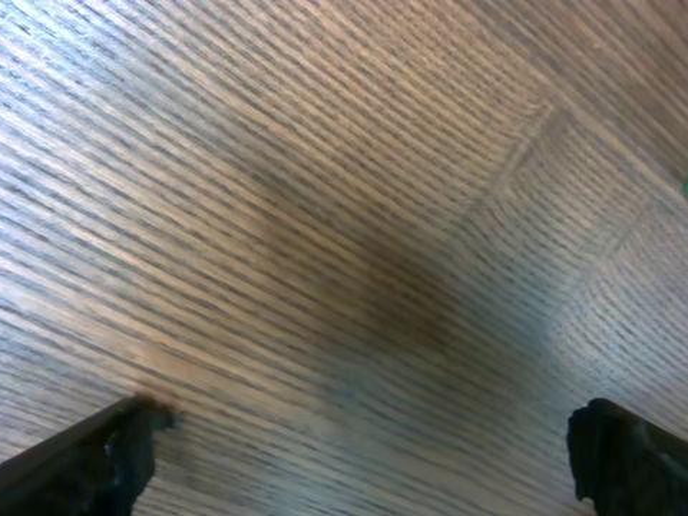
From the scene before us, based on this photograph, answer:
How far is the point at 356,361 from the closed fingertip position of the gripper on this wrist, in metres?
0.016

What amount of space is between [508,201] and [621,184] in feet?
0.100

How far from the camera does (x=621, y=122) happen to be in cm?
10.5

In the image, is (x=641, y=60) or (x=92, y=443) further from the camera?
(x=641, y=60)

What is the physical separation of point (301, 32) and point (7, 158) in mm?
57

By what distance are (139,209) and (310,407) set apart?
0.186 ft

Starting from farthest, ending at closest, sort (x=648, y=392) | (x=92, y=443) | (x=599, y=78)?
1. (x=648, y=392)
2. (x=599, y=78)
3. (x=92, y=443)

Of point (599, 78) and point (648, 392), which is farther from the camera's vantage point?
point (648, 392)

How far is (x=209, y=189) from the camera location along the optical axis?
0.302ft

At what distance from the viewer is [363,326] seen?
10.5cm

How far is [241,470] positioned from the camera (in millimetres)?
109

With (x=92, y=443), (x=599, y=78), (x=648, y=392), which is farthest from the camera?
(x=648, y=392)

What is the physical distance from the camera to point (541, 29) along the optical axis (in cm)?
9.6

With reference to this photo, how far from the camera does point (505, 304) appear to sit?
11.1cm

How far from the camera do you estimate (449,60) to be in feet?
0.309

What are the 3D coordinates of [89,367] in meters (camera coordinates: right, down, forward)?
(-0.051, 0.022, 0.096)

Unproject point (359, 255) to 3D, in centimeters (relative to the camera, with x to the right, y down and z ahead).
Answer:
(0.3, 0.0, 10.1)

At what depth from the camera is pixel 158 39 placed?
84 mm

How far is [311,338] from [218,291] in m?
0.023

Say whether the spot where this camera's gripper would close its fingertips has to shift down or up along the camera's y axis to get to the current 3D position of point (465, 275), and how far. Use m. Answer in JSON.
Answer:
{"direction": "up", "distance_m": 0.030}

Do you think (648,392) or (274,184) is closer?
(274,184)

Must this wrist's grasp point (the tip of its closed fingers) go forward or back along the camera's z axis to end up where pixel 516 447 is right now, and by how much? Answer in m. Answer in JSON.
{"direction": "forward", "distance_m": 0.028}

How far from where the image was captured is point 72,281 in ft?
0.300

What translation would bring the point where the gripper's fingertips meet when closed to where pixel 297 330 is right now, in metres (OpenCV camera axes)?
(-0.014, -0.018, 0.008)

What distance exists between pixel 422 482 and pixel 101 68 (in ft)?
0.385

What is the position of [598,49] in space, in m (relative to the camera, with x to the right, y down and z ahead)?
(0.056, -0.046, 0.100)

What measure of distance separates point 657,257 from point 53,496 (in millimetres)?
138
